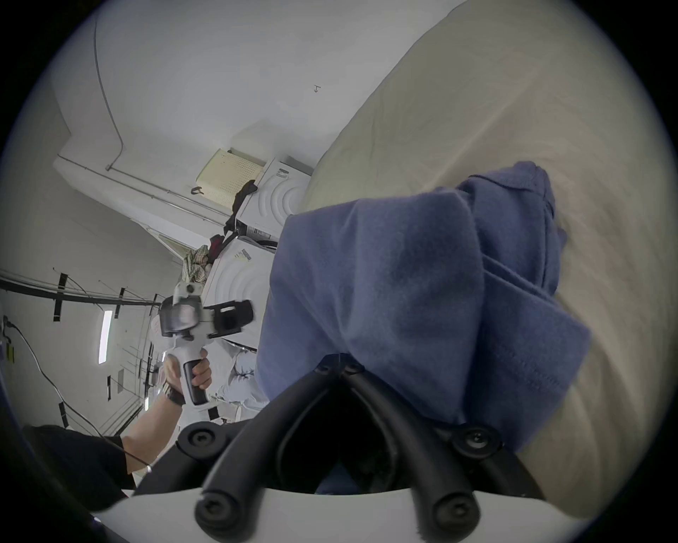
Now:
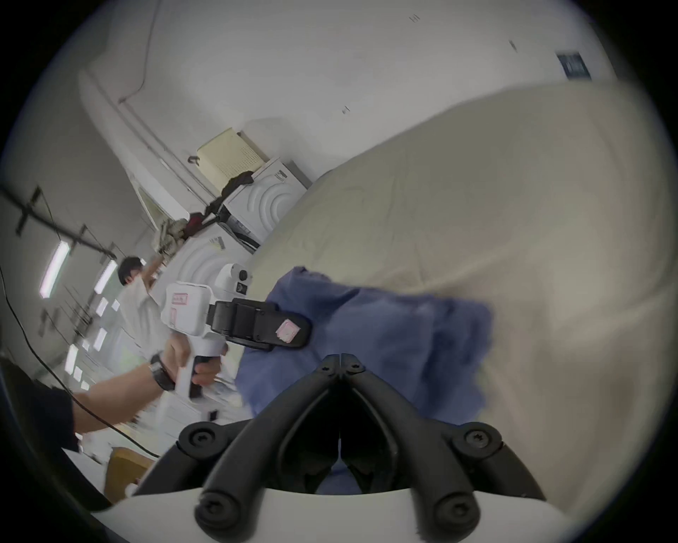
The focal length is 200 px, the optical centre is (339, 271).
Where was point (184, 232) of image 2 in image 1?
[208, 257]
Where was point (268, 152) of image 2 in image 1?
[263, 156]
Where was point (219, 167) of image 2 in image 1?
[222, 187]
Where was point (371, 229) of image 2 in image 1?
[359, 175]
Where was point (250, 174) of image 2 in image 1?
[252, 182]
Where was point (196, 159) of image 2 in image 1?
[199, 189]
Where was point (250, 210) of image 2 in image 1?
[264, 215]
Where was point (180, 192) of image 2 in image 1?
[197, 224]
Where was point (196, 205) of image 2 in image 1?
[215, 230]
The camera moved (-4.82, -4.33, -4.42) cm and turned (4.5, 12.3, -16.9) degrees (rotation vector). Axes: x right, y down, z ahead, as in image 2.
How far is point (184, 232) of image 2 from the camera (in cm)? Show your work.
In image 1: (208, 257)
Lens distortion: too large to triangulate
Depth by eye: about 86.6 cm
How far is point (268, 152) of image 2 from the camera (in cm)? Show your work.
In image 1: (263, 156)
Lens distortion: too large to triangulate
Depth by eye: about 139.7 cm
